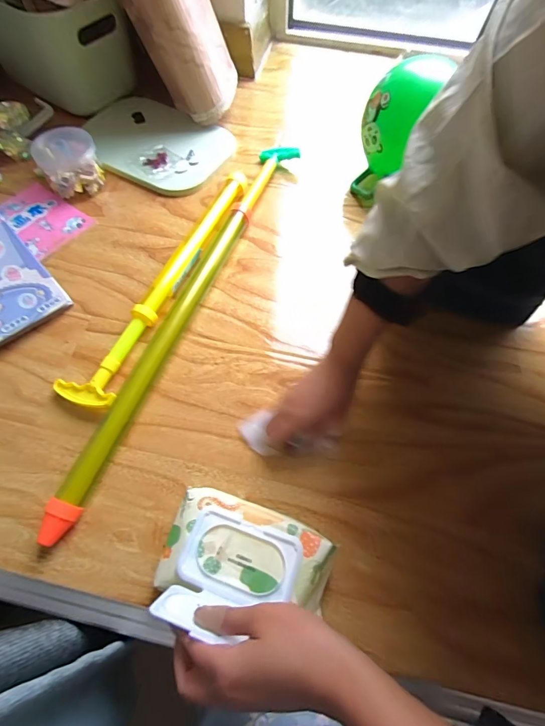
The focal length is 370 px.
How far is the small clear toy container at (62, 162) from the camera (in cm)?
55.5
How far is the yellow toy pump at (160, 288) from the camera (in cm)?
48.8
